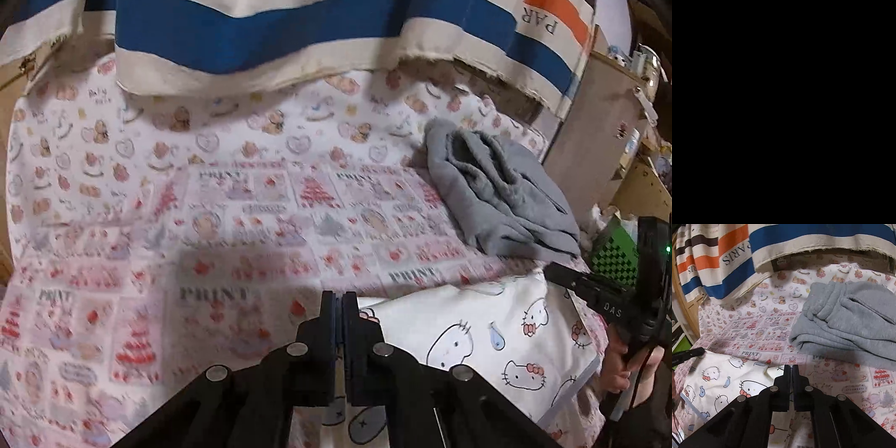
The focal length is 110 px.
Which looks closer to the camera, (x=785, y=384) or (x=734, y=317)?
(x=785, y=384)

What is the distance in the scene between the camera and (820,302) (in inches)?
7.08

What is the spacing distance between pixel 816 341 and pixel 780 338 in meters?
0.10

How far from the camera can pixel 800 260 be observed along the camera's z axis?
1.146ft

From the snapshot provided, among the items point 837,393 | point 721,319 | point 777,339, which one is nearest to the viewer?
point 837,393

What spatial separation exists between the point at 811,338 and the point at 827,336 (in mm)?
29

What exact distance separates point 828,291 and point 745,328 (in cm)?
28.8

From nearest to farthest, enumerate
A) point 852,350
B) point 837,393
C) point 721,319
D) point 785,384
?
point 785,384 < point 837,393 < point 852,350 < point 721,319

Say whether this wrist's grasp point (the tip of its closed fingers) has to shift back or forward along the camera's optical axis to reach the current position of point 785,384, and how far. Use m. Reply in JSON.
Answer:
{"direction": "back", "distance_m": 0.043}

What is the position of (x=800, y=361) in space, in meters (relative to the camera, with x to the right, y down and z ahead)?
(0.031, 0.048, 0.195)

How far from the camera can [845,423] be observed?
3.8 cm

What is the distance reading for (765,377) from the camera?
0.453ft

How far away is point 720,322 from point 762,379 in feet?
1.87

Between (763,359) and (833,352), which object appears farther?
(763,359)

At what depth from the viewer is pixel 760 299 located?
40.5cm

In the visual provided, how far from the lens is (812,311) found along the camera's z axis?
0.635 feet

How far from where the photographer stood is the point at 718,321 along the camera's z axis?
55.6 centimetres

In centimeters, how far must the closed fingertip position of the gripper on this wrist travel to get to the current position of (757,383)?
5.3

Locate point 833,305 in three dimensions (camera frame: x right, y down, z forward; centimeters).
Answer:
(9.3, -5.7, 17.9)

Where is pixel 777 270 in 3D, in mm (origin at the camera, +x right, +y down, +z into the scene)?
(-25, -229, 320)

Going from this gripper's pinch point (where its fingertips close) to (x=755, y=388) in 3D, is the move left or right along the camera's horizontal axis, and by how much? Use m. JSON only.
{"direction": "left", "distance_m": 0.050}

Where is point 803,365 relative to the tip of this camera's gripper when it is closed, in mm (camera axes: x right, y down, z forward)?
(25, 13, 58)

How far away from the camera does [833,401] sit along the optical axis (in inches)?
2.35

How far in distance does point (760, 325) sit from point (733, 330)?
113 mm

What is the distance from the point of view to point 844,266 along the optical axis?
0.24 metres

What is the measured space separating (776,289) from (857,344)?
0.31 meters

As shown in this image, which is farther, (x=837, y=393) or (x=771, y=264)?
(x=771, y=264)
